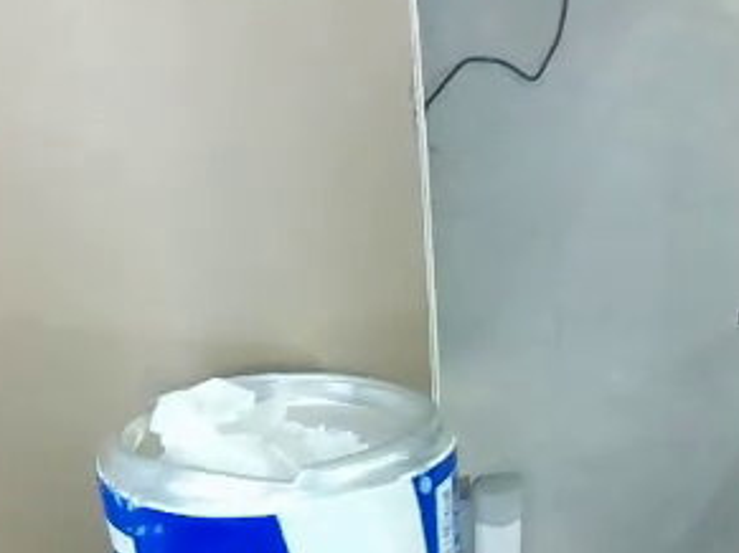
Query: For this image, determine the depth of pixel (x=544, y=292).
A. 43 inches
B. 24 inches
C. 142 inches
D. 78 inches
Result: A
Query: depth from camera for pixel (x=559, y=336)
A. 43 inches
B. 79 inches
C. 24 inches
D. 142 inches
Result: A
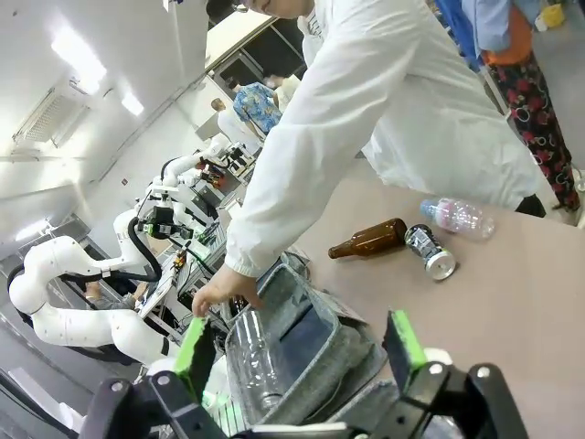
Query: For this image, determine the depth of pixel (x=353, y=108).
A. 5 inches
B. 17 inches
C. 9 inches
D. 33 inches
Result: B
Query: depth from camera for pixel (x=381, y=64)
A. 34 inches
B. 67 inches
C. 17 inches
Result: C
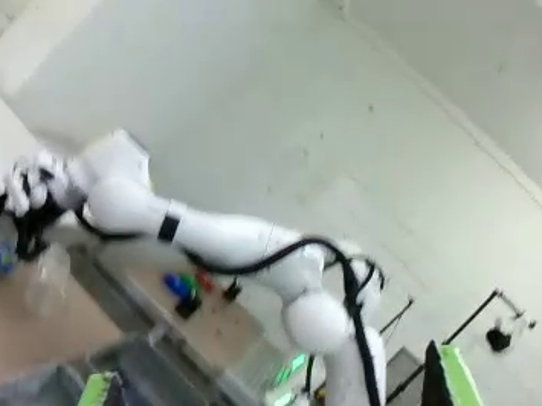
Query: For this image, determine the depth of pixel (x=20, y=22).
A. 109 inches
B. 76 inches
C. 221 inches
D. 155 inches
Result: B
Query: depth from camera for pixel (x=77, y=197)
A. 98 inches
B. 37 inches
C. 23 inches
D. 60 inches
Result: B
